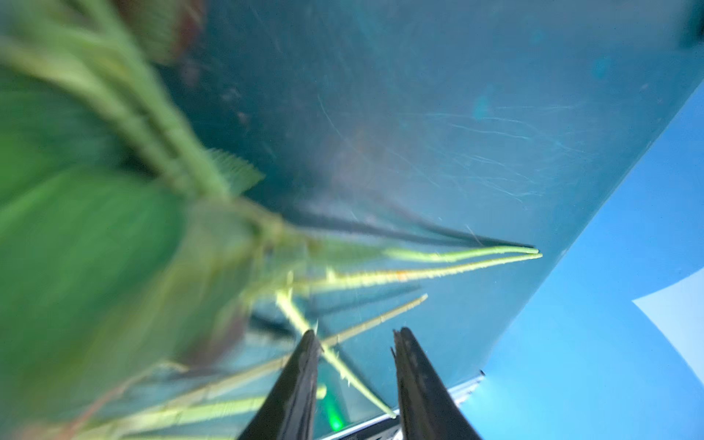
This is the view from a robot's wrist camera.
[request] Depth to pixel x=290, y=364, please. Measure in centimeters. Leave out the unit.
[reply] 8
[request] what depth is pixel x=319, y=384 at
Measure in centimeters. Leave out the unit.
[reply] 21
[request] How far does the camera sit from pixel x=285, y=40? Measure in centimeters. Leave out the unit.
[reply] 9
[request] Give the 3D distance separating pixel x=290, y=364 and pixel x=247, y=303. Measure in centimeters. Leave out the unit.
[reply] 6
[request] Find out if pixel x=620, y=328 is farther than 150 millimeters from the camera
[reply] yes
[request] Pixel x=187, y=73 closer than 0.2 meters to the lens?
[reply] yes
